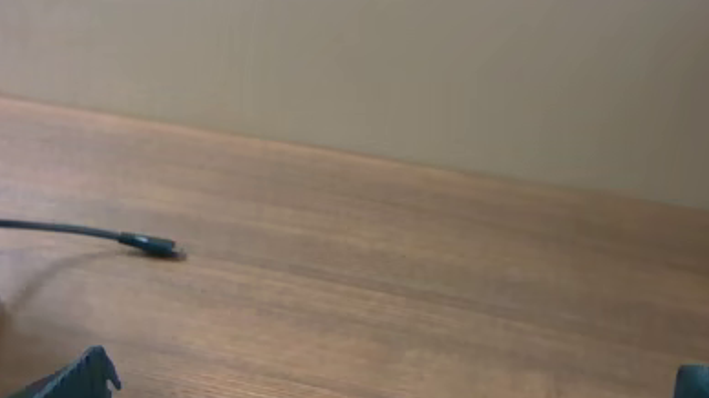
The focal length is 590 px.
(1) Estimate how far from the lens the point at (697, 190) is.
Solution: 0.584 meters
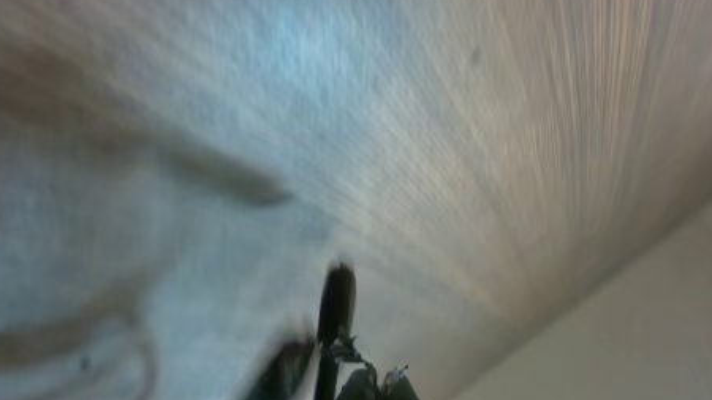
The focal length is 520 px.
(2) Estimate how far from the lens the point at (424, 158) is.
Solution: 0.203 meters
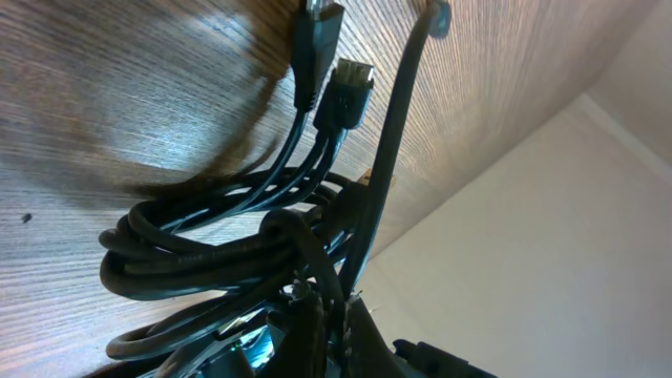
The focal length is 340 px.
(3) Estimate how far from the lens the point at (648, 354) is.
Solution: 0.717 meters
